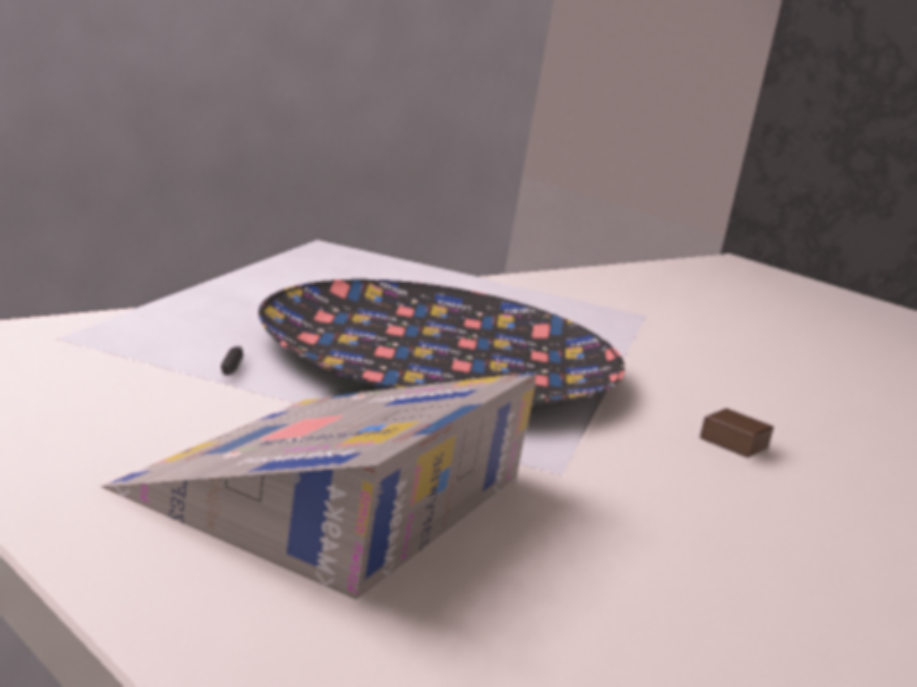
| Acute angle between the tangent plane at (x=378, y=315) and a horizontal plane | 1° |
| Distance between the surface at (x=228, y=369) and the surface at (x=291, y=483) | 8.3 in |
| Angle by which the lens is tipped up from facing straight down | 73° |
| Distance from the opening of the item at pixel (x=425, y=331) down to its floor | 0.5 in |
